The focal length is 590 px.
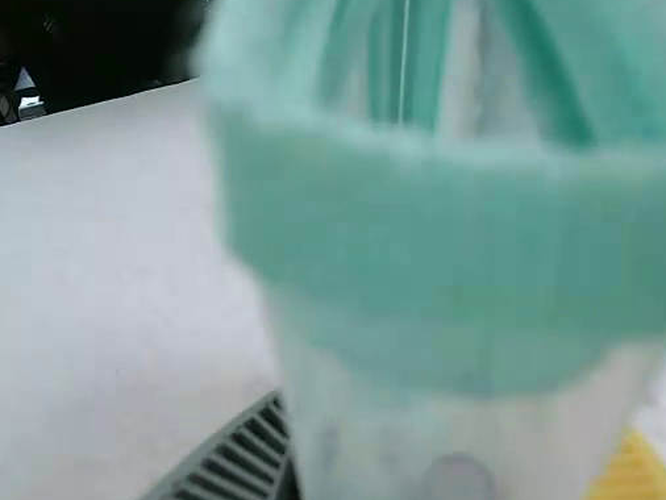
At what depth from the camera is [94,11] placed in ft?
1.754

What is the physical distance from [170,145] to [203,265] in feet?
0.383

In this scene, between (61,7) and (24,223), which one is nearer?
(24,223)

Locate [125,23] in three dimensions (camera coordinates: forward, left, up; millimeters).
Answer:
(548, 183, 201)

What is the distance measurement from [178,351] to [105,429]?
1.77 inches

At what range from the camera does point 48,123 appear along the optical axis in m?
0.430

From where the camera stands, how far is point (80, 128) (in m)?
0.422

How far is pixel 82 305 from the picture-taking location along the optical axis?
1.016 feet

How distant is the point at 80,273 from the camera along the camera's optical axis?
1.071ft

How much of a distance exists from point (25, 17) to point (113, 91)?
95mm

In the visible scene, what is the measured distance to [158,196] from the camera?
0.366 m

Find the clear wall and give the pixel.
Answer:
(454, 476)

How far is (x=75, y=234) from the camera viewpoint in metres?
0.348

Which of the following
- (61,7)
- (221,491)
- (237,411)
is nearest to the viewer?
(221,491)

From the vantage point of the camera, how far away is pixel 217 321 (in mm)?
294

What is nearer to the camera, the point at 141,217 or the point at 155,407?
the point at 155,407

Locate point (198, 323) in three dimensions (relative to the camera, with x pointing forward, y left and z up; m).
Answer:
(0.295, 0.066, -0.036)
